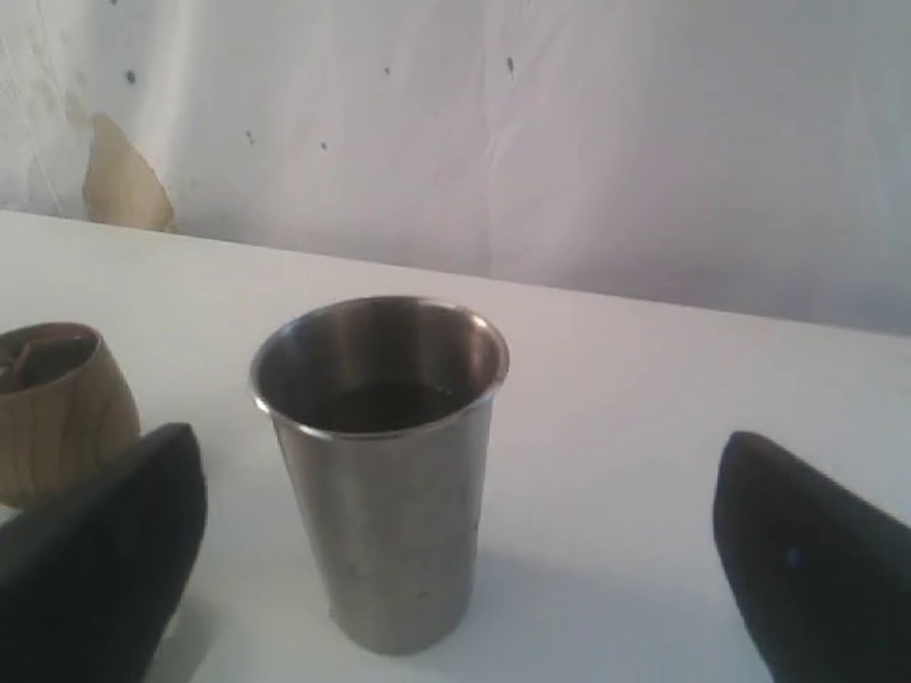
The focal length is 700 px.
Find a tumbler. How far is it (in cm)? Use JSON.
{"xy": [382, 471], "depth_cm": 21.6}
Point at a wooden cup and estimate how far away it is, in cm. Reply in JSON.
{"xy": [59, 406], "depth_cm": 33.5}
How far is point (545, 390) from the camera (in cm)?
44.1
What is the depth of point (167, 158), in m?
0.736
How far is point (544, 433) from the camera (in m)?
0.401
